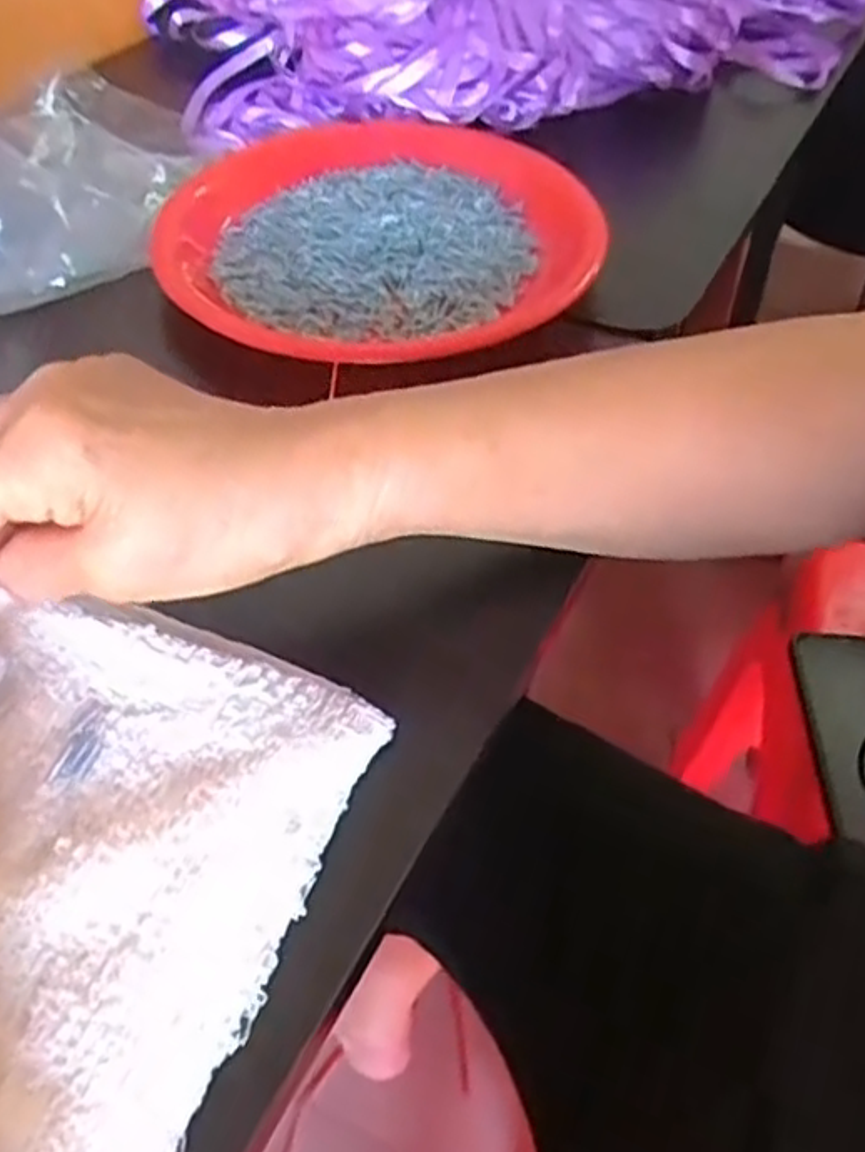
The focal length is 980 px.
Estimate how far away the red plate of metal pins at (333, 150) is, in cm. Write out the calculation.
Edge pixels: (148, 262), (605, 218)
True size ≈ 24.7 cm
Size in the image = √((605 - 148)² + (262 - 218)²) = 459 px
Distance from the camera = focal length × true size / size in the image = 980 × 24.7 / 459 = 52.7 cm
